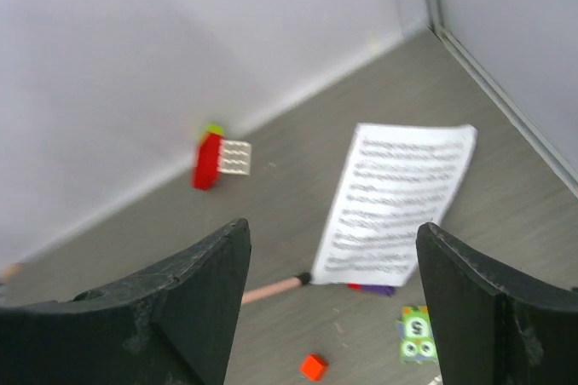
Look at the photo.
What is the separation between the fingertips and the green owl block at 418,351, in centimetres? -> approx. 39.0 centimetres
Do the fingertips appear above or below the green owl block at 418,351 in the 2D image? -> above
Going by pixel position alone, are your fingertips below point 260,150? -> yes
